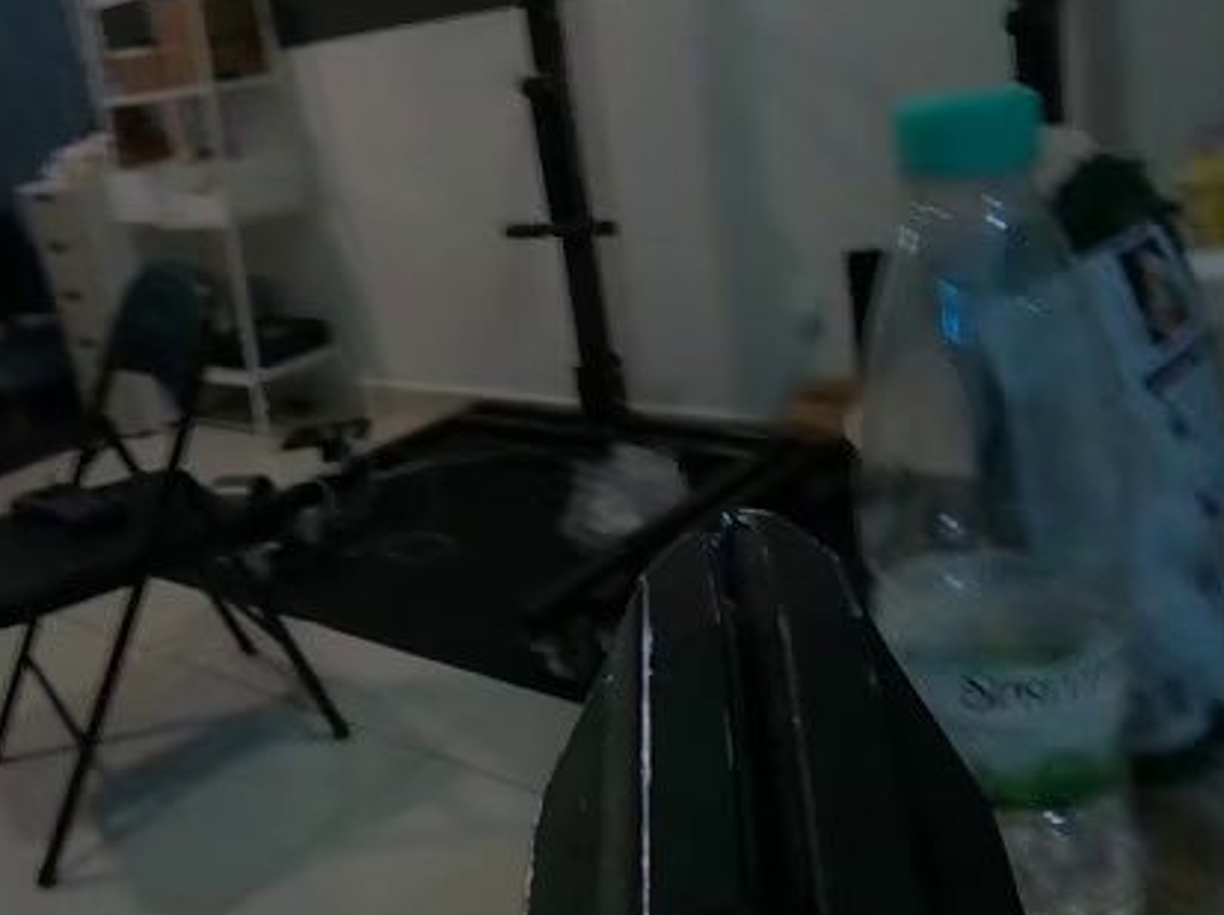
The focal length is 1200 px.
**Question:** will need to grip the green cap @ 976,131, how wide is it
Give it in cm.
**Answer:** About 1.7 cm across.

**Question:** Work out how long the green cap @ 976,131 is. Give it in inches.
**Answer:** I make the green cap @ 976,131 about 1.1 in.

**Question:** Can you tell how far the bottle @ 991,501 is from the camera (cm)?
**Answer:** Around 25.9 cm.

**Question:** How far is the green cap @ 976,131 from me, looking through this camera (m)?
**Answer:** 0.250 m.

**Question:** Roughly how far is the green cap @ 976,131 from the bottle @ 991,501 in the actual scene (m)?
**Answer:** It comes to 0.079 m.

